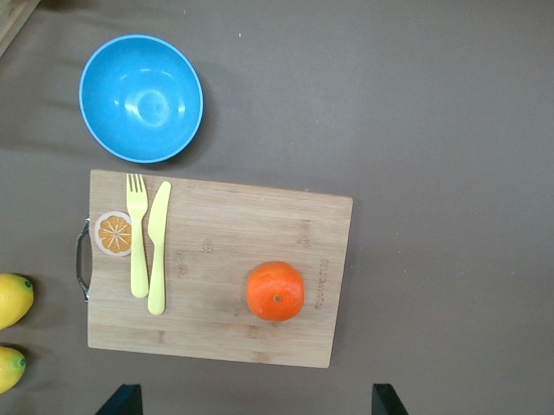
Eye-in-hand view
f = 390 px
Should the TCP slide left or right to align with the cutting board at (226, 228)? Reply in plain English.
To grasp the cutting board at (226, 228), the jaws have to slide left.
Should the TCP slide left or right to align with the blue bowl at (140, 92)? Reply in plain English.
To grasp the blue bowl at (140, 92), the jaws have to slide left.
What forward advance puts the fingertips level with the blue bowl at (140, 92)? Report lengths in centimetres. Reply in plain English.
In the gripper's forward direction, the gap from the tips to the blue bowl at (140, 92) measures 31.6 cm.
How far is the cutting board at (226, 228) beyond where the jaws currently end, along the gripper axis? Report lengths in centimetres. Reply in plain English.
The fingertips would draw level with the cutting board at (226, 228) after a forward move of 34.0 cm.
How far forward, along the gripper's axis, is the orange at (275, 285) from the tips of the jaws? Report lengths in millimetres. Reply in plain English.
Projected onto the approach axis, the distance from the fingertips to the orange at (275, 285) comes to 293 mm.
